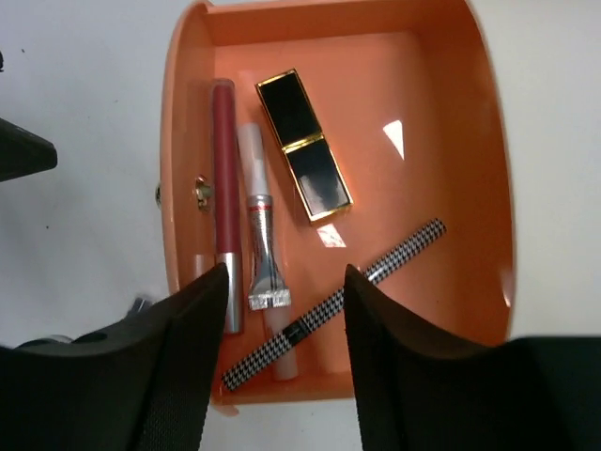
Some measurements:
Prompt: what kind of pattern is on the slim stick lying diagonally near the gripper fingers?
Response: small dark and light checks

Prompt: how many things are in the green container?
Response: the container is orange, not green

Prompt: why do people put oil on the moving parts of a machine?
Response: it cuts down friction so the parts move smoothly and wear out more slowly.

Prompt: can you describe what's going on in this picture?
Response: a black gripper is reaching over an open orange container on a white surface. inside are several slim tubes, including a dark red one and a checked one, plus a shiny black and gold case. a few dark objects sit outside the container on the left.

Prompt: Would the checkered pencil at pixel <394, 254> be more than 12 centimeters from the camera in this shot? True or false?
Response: true

